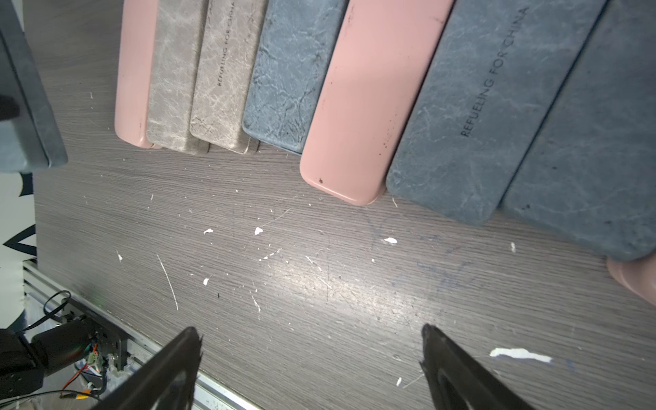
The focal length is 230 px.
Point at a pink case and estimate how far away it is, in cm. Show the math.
Location: (368, 107)
Edge pixels: (326, 74), (413, 105)
Size in pixels = sqrt((413 - 326)**2 + (105 - 74)**2) = 92 px
Actual size ~ 6.8 cm
Depth = focal length * actual size / size in pixels = 230 * 6.8 / 92 = 17.0 cm
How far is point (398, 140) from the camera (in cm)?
16.0
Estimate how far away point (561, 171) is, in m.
0.121
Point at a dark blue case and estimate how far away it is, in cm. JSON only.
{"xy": [475, 107], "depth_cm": 13.6}
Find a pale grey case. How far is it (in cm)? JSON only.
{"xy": [220, 78], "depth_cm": 21.7}
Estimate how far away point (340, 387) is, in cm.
22.4
